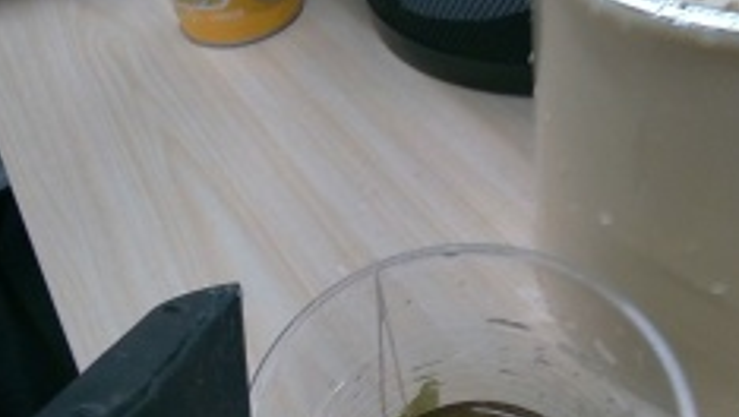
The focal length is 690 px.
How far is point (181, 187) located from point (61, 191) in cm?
5.6

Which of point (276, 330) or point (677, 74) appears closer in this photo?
point (677, 74)

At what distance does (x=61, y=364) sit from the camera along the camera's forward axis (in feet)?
1.121

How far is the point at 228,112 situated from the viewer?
1.096 ft

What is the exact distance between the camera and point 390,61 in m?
0.341

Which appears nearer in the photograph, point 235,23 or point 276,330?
point 276,330

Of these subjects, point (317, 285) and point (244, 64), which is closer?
point (317, 285)

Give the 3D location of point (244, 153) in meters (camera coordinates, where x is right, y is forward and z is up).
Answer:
(-0.053, 0.311, 0.023)

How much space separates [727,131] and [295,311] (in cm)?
16.4

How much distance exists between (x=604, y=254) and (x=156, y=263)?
0.177 metres

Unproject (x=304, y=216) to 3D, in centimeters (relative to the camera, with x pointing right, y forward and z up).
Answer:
(-2.5, 27.6, -0.4)

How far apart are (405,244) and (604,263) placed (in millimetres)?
101

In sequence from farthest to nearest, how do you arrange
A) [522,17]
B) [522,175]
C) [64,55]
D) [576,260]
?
[64,55]
[522,17]
[522,175]
[576,260]

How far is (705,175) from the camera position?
0.404ft

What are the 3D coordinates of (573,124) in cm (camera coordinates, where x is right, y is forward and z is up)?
(4.4, 14.5, 1.8)

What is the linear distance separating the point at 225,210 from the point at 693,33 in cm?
21.4

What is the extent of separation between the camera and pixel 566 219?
17.1 centimetres

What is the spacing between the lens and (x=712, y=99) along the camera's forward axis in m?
0.111

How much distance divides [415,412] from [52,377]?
23.8 centimetres

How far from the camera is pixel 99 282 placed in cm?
27.1

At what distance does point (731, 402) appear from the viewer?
0.566 ft

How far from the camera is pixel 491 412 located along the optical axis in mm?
162

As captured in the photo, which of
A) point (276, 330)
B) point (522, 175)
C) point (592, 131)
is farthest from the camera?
point (522, 175)
